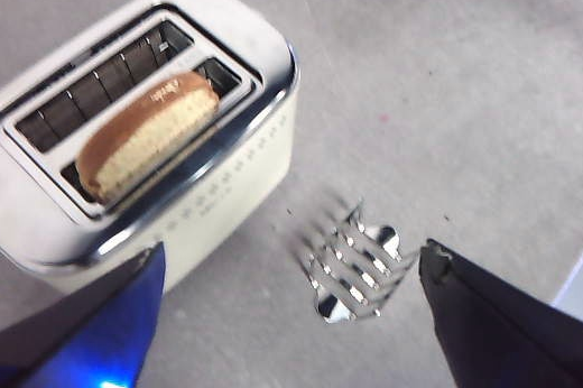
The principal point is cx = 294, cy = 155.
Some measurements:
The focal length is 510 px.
**Could you estimate the x, y, z coordinates of the toaster relative to the camera? I'd like them in cm, and the axes are x right, y down, z forward.**
(-19.3, -0.1, 34.8)

**From the gripper camera's point of view, where exactly is the bread? Please answer with x, y, z in cm using the axes x right, y down, z forward.**
(-8.1, -2.3, 32.0)

